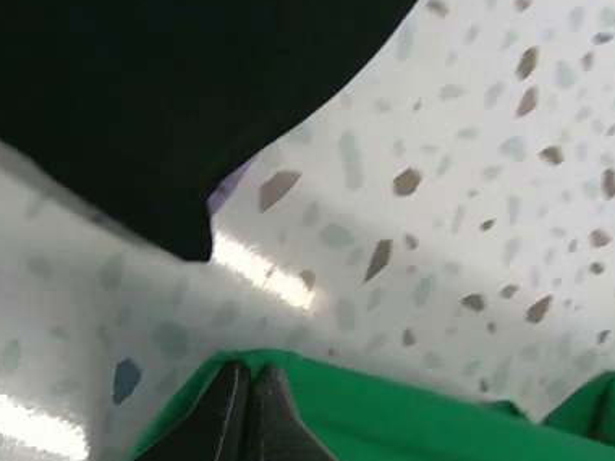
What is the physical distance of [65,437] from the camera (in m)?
0.273

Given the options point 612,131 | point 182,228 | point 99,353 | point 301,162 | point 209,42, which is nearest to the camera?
point 209,42

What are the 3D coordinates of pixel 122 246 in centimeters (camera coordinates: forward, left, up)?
(27.8, 8.3, -0.7)

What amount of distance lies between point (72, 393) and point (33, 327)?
0.035 metres

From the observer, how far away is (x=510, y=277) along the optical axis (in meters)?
0.399

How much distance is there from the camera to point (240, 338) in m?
0.311

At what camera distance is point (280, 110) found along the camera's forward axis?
0.241 m

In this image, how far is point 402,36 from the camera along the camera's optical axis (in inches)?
13.43

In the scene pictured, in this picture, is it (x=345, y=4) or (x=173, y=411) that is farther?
(x=173, y=411)

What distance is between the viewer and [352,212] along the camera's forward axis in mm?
336

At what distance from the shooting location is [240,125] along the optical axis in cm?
23.0

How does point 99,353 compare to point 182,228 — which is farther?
point 99,353

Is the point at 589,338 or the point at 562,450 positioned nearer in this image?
the point at 562,450

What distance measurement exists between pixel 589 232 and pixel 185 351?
0.289 metres

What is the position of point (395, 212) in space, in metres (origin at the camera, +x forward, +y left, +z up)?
(0.350, -0.048, 0.009)

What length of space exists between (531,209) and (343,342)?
0.505 feet

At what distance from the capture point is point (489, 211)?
0.385 metres

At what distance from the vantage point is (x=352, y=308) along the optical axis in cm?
34.2

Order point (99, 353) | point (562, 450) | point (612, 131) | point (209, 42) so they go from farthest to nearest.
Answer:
point (612, 131) → point (562, 450) → point (99, 353) → point (209, 42)

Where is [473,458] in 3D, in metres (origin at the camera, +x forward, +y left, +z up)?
(0.334, -0.089, -0.123)

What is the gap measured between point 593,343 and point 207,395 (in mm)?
401

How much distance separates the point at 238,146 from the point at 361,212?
0.117 m

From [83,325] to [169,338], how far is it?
40 millimetres
